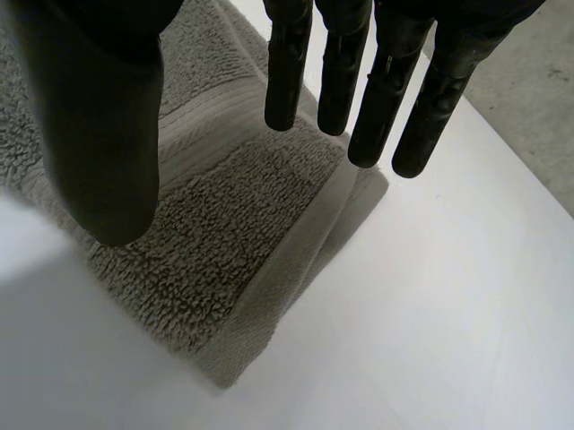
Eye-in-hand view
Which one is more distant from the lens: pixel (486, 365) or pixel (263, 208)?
pixel (486, 365)
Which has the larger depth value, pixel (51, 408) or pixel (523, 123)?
pixel (523, 123)
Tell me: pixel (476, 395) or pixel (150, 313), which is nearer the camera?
pixel (150, 313)
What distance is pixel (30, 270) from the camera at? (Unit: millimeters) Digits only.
126
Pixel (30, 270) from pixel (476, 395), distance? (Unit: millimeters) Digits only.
248
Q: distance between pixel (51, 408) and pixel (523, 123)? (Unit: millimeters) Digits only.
662
